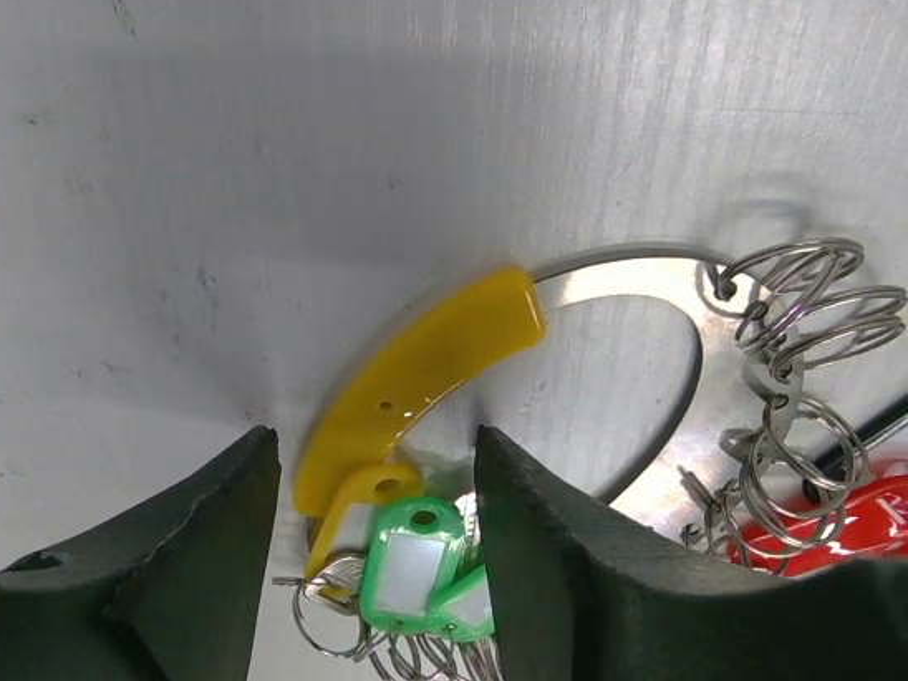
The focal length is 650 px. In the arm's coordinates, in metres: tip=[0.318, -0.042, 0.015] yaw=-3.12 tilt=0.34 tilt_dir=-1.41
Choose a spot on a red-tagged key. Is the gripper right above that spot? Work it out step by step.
Red-tagged key: pixel (877, 509)
Spot straight below the gripper: (378, 436)
Gap right in the image ≈ 0.115 m
Gap up in the image ≈ -0.014 m
Image right, in the arm's axes = (cos(yaw), sin(yaw)) = (cos(-3.12), sin(-3.12)) = (-1.000, -0.022)
Image up, in the arm's axes = (-sin(yaw), cos(yaw)) = (0.022, -1.000)
Move = gap right × image right + gap up × image up = 0.115 × (-1.000, -0.022) + (-0.014) × (0.022, -1.000) = (-0.115, 0.011) m
Goal = tip + move = (0.318, -0.042) + (-0.115, 0.011) = (0.203, -0.031) m
Length of the move = √((-0.115)² + 0.011²) = 0.116 m
Lined up (within 0.02 m)? 0.116 ≥ 0.02, so no
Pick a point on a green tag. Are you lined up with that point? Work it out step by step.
Green tag: pixel (420, 534)
Spot straight below the gripper: (378, 436)
Gap right in the image ≈ 0.010 m
Gap up in the image ≈ -0.025 m
Image right, in the arm's axes = (cos(yaw), sin(yaw)) = (cos(-3.12), sin(-3.12)) = (-1.000, -0.022)
Image up, in the arm's axes = (-sin(yaw), cos(yaw)) = (0.022, -1.000)
Move = gap right × image right + gap up × image up = 0.010 × (-1.000, -0.022) + (-0.025) × (0.022, -1.000) = (-0.011, 0.025) m
Goal = tip + move = (0.318, -0.042) + (-0.011, 0.025) = (0.307, -0.017) m
Length of the move = √((-0.011)² + 0.025²) = 0.027 m
Lined up (within 0.02 m)? 0.027 ≥ 0.02, so no
